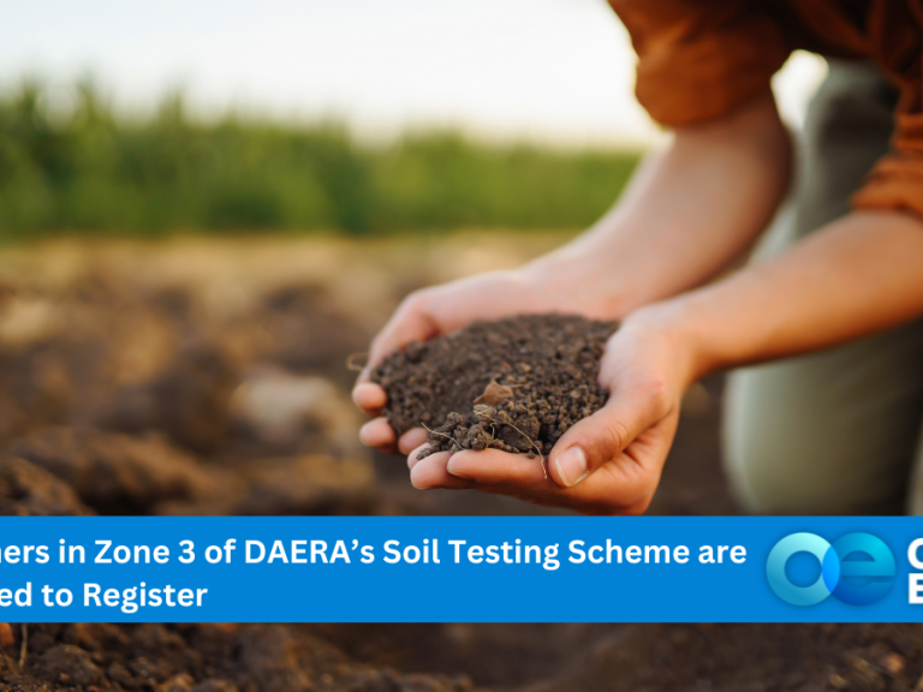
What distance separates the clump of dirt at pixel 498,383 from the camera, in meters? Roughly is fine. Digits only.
0.51

